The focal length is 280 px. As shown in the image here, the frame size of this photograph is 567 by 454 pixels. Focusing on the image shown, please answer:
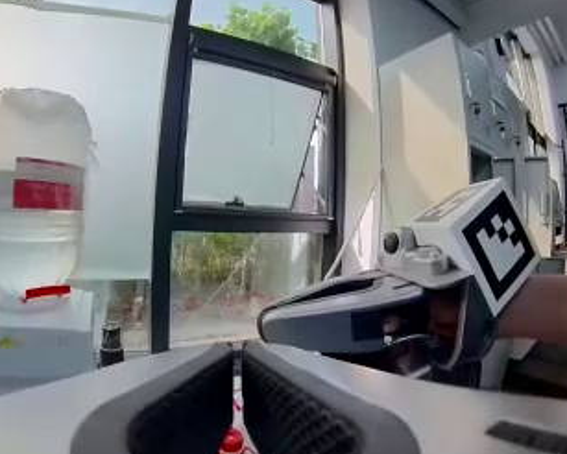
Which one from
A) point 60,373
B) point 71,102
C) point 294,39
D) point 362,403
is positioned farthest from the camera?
point 294,39

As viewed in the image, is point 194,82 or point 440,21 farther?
point 440,21

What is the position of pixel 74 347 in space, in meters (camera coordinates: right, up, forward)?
(-0.393, -0.246, 0.432)

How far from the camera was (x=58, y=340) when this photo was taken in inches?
16.19

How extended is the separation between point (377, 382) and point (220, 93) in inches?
52.21

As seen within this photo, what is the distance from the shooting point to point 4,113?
35.7 cm

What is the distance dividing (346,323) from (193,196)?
1.08m

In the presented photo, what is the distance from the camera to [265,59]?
124.5 centimetres

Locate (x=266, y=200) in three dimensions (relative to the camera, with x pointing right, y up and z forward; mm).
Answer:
(-79, 130, 1353)

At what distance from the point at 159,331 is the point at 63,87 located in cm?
111.1

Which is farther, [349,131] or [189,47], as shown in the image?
[349,131]

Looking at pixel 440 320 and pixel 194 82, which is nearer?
pixel 440 320

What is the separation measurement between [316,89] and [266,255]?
0.96 metres

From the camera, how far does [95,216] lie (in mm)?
971

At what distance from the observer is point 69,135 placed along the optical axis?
462mm

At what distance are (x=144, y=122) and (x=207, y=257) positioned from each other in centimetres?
67.4

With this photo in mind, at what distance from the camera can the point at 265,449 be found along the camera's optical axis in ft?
0.29

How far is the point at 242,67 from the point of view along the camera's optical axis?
1.22 metres

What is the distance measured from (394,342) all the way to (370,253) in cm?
122.5

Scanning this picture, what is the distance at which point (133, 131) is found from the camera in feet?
3.37

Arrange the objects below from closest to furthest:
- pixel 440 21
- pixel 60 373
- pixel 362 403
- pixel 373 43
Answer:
pixel 362 403
pixel 60 373
pixel 373 43
pixel 440 21

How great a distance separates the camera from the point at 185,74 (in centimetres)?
105.1

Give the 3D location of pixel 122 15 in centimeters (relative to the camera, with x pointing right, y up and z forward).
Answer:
(-70.8, 97.3, 93.8)
